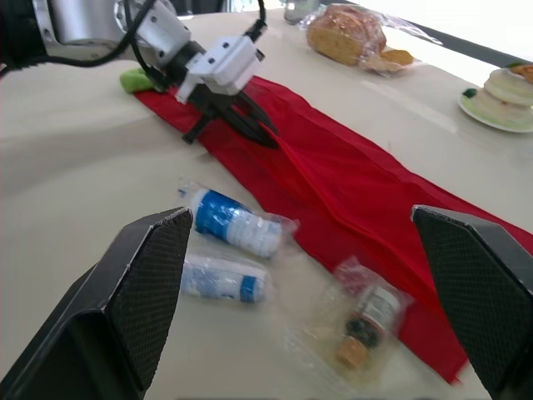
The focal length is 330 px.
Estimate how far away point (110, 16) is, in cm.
28.1
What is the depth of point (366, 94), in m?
0.510
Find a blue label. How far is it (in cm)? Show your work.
Position in the image: (217, 208)
Opposite edges: (211, 233), (228, 197)
Span in pixels = √((228 - 211)² + (233 - 197)²) = 40 px
Actual span ≈ 3.4 cm
Distance = focal length · actual span / span in pixels = 330 · 3.4 / 40 = 28.1 cm
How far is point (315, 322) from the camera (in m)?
0.232
